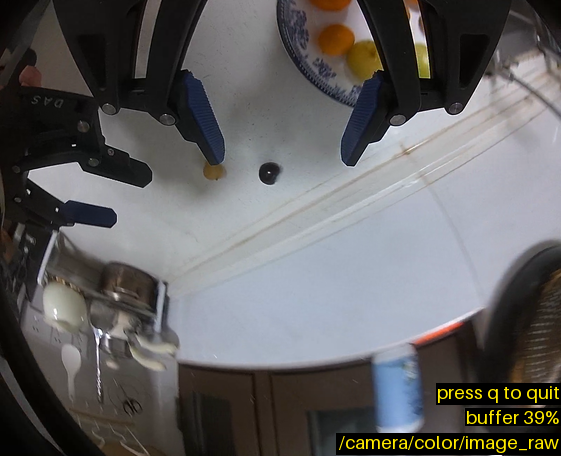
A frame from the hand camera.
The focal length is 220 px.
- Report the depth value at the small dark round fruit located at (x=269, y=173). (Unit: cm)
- Approx. 27.6 cm
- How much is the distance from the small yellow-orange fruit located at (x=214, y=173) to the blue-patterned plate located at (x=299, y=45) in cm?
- Approx. 18.6 cm
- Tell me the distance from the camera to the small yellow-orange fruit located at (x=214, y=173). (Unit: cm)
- Approx. 26.7 cm
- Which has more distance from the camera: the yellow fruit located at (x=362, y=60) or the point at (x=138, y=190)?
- The point at (x=138, y=190)
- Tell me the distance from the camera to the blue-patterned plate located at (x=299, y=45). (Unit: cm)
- Approx. 15.8 cm
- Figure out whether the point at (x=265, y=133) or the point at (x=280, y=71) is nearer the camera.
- The point at (x=280, y=71)
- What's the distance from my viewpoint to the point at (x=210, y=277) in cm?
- Approx. 46.3 cm
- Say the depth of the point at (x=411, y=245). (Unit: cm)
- Approx. 23.8 cm
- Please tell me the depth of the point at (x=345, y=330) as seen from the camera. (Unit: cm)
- Approx. 24.0 cm
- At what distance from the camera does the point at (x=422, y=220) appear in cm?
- Approx. 24.0 cm
